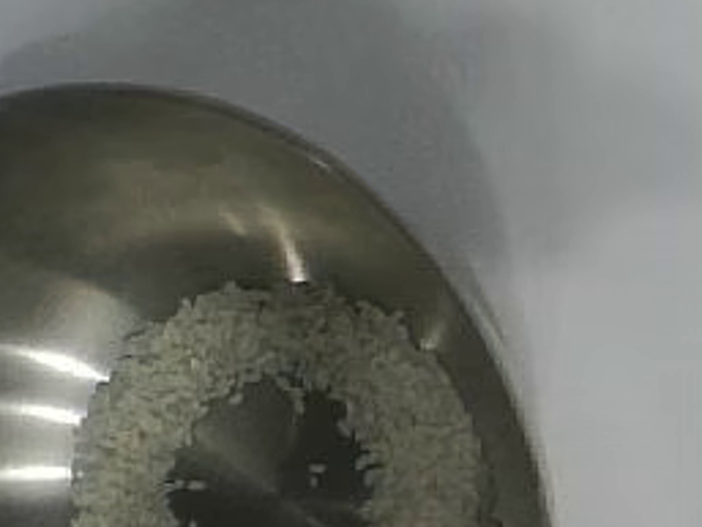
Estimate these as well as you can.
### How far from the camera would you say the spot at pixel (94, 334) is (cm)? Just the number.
40.0

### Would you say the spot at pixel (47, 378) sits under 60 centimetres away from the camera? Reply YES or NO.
YES

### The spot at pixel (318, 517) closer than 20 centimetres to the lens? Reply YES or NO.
NO

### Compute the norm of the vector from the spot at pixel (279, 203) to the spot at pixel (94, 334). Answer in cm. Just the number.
6.9

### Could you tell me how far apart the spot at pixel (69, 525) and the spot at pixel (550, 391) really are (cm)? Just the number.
14.1

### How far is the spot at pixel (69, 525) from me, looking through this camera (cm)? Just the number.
40.2

